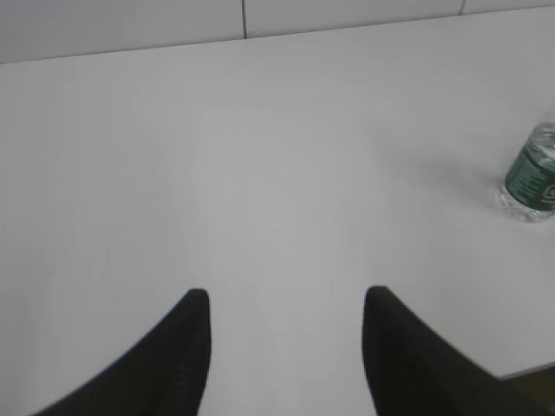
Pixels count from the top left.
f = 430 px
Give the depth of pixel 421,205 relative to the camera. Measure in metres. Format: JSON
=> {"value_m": 0.467}
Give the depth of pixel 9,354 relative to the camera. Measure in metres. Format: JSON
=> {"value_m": 0.370}
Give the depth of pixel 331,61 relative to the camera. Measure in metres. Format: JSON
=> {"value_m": 0.666}
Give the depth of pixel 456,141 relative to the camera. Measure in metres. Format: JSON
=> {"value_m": 0.533}
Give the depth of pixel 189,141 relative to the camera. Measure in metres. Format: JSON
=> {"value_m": 0.550}
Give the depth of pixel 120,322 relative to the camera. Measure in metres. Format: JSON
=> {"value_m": 0.387}
